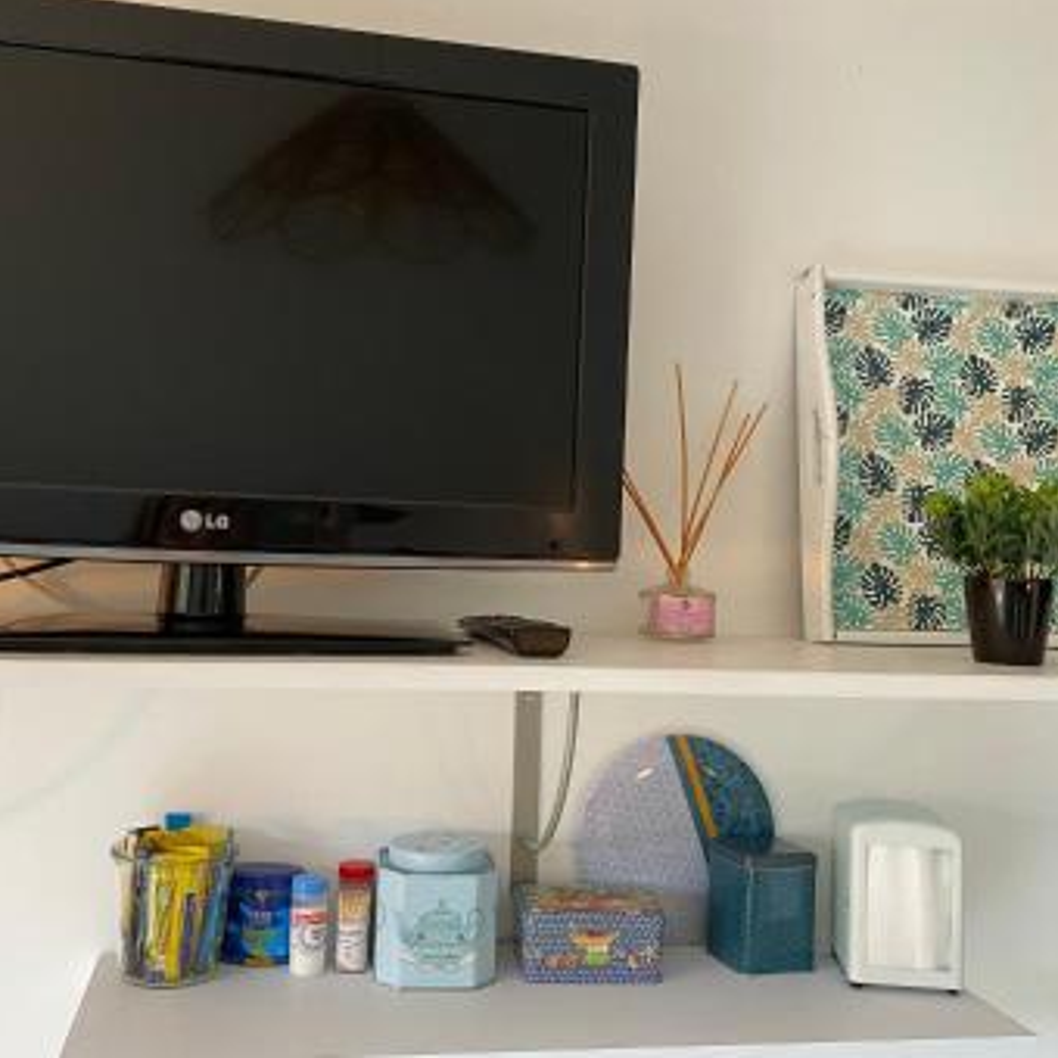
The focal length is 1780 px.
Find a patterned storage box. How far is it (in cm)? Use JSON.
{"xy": [589, 935], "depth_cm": 133.6}
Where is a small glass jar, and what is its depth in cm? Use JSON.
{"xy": [356, 916], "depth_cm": 134.1}
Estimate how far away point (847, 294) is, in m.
1.481
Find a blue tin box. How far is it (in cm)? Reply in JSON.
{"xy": [437, 913], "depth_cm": 130.6}
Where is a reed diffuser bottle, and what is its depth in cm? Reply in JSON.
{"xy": [695, 518], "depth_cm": 146.7}
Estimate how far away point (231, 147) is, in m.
1.264
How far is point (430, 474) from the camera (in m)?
1.275
